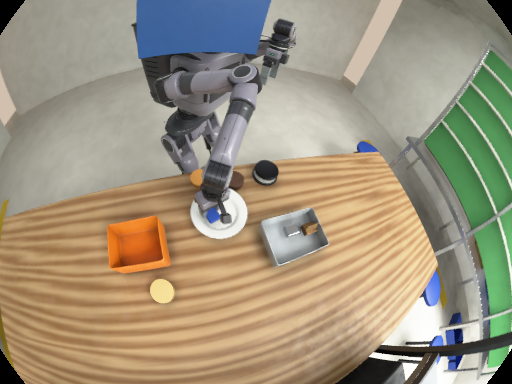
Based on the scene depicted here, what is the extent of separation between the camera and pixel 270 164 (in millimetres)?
746

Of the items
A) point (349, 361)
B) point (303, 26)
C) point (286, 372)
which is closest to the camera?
point (286, 372)

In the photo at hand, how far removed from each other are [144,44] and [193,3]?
0.495 feet

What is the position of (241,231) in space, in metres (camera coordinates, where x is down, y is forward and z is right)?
(0.136, 0.612, -0.050)

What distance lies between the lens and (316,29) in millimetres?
3139

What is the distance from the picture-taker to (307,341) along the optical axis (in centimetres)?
44.3

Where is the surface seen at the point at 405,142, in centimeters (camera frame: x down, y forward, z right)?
(-116.7, 312.9, 352.6)

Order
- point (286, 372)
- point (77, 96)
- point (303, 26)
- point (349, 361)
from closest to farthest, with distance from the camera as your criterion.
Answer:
point (286, 372) < point (349, 361) < point (77, 96) < point (303, 26)

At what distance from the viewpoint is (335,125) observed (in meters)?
2.855

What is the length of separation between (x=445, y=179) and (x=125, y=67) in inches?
244.48

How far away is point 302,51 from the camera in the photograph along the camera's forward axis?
371.4 centimetres

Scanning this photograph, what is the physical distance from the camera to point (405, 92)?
2.714m

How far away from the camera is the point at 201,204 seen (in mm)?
471

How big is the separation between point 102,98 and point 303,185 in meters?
3.551

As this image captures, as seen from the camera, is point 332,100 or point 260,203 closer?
point 260,203

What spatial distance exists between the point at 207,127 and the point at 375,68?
489.1 cm

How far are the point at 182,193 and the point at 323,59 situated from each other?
5.641 meters

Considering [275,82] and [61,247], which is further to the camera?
[275,82]

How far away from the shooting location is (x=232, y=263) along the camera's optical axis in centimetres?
54.7

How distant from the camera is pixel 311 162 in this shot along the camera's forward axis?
2.885 feet

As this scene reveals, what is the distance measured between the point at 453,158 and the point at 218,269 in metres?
2.719

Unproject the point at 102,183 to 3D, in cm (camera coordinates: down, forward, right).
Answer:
(-8.7, 137.8, -156.6)

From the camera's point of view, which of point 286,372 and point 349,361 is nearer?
point 286,372
